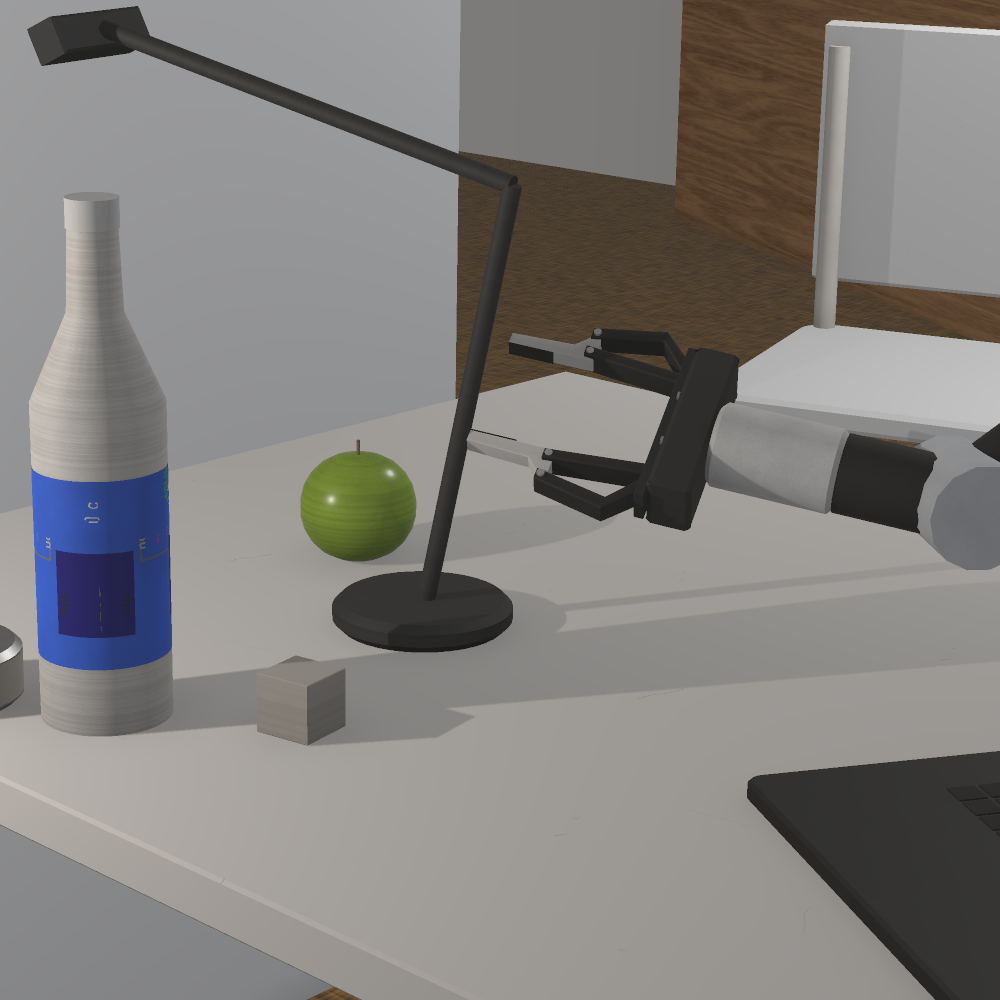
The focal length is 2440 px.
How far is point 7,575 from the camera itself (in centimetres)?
164.7

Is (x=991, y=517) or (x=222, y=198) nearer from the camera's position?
(x=991, y=517)

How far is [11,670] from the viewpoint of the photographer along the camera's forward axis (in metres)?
1.411

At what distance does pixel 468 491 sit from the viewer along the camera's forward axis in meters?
1.855

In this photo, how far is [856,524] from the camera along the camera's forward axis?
70.56 inches

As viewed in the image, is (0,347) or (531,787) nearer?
(531,787)

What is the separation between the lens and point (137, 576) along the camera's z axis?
136.0 centimetres

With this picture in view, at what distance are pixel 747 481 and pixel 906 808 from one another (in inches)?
8.37

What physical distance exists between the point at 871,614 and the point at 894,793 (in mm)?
321

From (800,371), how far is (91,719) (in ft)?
5.523

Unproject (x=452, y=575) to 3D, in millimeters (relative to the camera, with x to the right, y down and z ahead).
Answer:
(-31, 50, 1607)

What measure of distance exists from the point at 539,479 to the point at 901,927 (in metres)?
0.359

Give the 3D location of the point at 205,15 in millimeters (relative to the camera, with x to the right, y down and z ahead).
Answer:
(-244, -401, 2018)

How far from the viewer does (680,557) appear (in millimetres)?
1710

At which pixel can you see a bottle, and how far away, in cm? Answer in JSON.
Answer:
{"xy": [100, 500], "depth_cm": 133.9}

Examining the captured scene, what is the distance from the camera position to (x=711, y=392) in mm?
1399

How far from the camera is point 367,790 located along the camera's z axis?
4.311 feet

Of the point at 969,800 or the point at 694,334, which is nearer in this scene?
the point at 969,800
